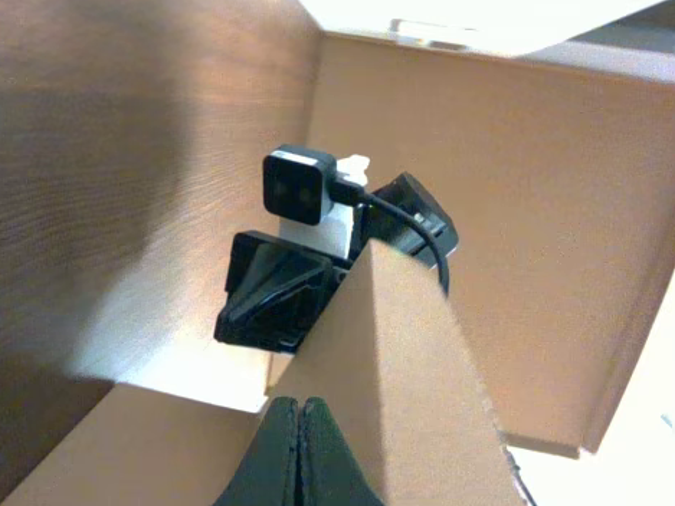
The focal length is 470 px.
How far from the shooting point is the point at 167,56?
277 mm

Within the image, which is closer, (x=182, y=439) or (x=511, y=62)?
(x=182, y=439)

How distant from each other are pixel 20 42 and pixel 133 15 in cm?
8.3

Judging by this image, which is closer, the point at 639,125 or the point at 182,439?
the point at 182,439

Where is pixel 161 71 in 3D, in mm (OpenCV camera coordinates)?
(-106, -109, 273)

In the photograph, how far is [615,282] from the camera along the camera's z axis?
0.962m

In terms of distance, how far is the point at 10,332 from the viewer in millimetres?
189

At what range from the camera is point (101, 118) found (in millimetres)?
223

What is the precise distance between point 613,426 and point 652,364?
0.157 m

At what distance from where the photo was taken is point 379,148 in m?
0.924

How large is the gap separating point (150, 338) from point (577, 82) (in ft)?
2.843

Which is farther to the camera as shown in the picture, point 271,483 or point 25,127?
point 25,127

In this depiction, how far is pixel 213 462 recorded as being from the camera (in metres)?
0.252

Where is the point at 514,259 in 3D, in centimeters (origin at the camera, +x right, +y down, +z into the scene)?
(35.2, 1.3, 95.8)

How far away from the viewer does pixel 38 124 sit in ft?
0.591

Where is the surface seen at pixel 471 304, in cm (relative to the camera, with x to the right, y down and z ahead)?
(27.5, 10.6, 98.6)

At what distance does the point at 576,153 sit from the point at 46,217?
0.927m

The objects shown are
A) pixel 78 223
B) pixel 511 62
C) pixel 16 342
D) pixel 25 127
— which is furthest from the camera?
pixel 511 62

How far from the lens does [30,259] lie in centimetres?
19.2

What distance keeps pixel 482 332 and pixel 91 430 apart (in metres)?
0.869

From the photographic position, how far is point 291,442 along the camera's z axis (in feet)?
0.237

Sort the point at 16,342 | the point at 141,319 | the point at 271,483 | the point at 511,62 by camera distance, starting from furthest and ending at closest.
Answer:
the point at 511,62 > the point at 141,319 > the point at 16,342 > the point at 271,483

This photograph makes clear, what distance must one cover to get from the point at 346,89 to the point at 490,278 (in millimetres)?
473
